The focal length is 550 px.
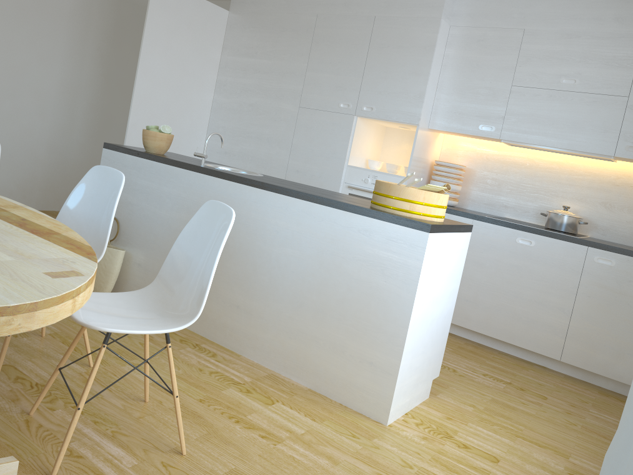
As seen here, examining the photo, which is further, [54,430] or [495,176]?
[495,176]

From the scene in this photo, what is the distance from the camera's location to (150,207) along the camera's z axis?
3466 mm

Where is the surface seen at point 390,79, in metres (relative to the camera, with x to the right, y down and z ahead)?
(0.62, -1.31, 4.52)

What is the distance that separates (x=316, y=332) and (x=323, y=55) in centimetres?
295

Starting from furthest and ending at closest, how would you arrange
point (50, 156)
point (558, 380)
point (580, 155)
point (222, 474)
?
1. point (50, 156)
2. point (580, 155)
3. point (558, 380)
4. point (222, 474)

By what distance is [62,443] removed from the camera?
1798 mm

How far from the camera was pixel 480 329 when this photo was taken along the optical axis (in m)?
4.16

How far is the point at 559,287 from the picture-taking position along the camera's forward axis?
12.6ft

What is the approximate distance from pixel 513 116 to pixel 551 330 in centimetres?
160

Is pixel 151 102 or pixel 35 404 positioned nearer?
pixel 35 404

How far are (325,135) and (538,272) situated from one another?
2101mm

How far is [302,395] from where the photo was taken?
2.73 meters

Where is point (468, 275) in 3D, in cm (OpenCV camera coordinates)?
(115, 28, 420)

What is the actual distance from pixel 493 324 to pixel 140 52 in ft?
12.1

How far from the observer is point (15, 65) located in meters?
5.23

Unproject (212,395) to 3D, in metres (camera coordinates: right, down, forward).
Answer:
(-0.47, 0.71, 2.54)

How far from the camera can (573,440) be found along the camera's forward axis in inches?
113

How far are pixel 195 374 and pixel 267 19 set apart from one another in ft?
12.2

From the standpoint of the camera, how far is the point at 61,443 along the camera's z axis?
196 centimetres

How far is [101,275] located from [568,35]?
3.66 m

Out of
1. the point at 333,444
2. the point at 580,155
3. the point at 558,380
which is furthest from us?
the point at 580,155

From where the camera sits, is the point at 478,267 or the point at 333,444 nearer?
the point at 333,444

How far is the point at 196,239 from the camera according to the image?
7.13 feet
